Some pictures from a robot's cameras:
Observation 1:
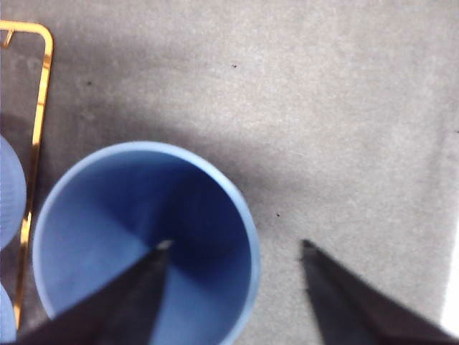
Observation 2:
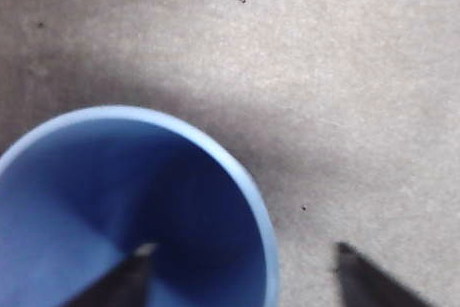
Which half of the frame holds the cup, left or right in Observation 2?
left
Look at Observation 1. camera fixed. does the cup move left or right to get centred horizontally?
right
